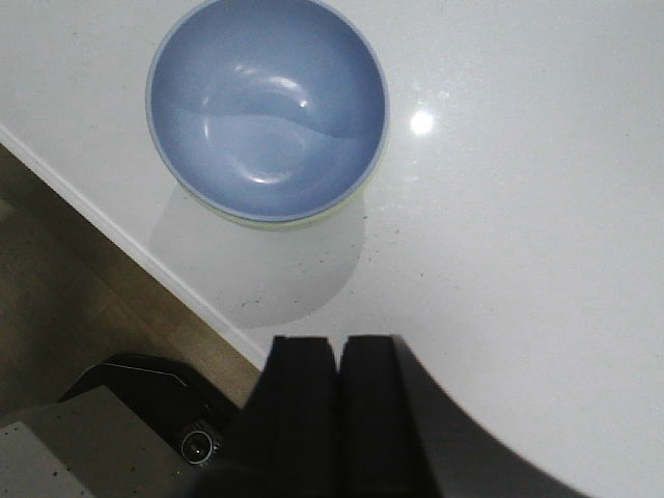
Work out how far the spot at pixel (129, 204) is from the blue bowl seen at (268, 107). Give it in meters. Leave out the unit.
0.115
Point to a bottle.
No bottle visible
